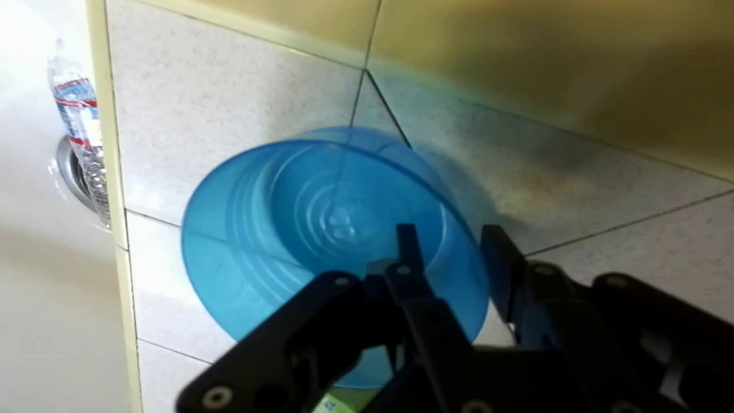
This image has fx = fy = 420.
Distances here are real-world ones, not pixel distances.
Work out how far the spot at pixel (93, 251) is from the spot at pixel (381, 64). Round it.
51 centimeters
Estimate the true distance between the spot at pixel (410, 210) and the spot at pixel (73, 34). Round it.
33 centimeters
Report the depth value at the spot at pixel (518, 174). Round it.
17 centimeters
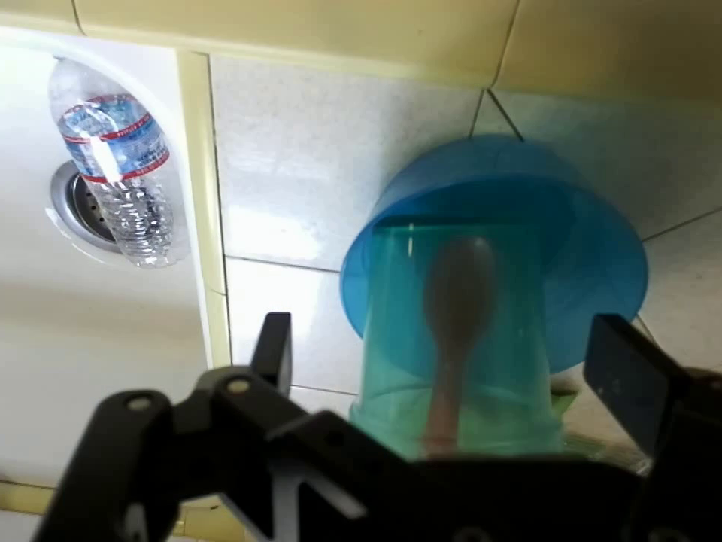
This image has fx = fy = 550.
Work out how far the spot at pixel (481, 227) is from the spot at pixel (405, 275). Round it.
3 centimeters
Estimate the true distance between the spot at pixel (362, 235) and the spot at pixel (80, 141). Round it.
29 centimeters
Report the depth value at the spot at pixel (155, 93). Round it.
25 centimeters
